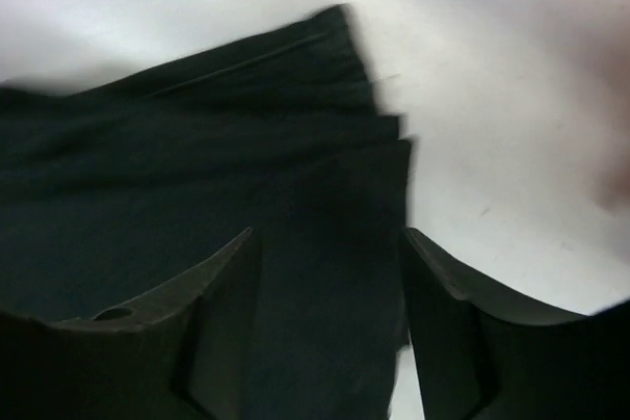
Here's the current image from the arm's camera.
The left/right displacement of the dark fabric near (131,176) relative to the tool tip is 10.6 cm left.
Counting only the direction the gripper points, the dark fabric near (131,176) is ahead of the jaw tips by 6.4 cm.
